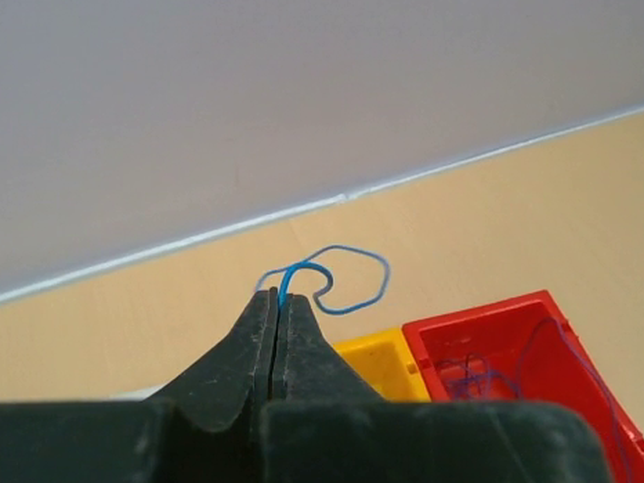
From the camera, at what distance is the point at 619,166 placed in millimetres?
614

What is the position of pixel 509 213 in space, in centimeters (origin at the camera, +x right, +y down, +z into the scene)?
(19.5, -2.9, 57.0)

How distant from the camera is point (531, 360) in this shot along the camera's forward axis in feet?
1.438

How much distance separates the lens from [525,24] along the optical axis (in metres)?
0.502

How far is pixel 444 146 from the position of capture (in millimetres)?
591

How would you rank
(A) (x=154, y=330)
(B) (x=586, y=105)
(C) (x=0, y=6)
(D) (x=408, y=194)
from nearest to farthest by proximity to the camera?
(C) (x=0, y=6) < (A) (x=154, y=330) < (D) (x=408, y=194) < (B) (x=586, y=105)

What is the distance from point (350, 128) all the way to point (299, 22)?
12.9 cm

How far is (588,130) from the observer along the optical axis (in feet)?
2.140

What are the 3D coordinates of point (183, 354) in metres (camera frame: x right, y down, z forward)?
(-0.121, 0.099, 0.466)

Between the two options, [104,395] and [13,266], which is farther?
[13,266]

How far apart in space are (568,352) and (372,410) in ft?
1.330

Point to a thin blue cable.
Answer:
(344,276)

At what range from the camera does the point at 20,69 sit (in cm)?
35.3

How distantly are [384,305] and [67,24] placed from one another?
33.7 centimetres

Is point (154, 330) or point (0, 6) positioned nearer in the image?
point (0, 6)

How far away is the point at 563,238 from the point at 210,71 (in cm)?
37.8

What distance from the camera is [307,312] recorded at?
126 millimetres

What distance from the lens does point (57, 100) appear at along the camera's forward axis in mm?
380
